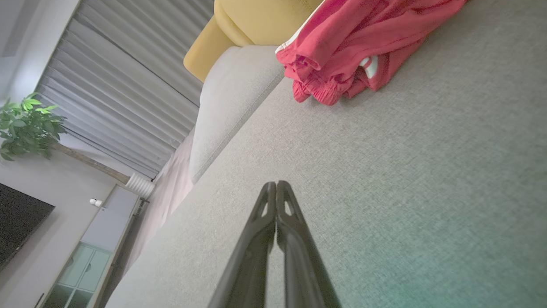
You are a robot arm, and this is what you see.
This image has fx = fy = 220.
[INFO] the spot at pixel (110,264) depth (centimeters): 206
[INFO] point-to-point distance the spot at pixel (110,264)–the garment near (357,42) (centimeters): 280
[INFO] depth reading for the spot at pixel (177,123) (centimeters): 388
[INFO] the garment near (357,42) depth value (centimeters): 19
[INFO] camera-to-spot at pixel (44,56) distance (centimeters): 273
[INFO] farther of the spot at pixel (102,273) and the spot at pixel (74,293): spot at pixel (102,273)
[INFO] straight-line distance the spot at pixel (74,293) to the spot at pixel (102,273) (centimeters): 28
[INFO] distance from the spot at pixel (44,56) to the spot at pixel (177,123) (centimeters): 185
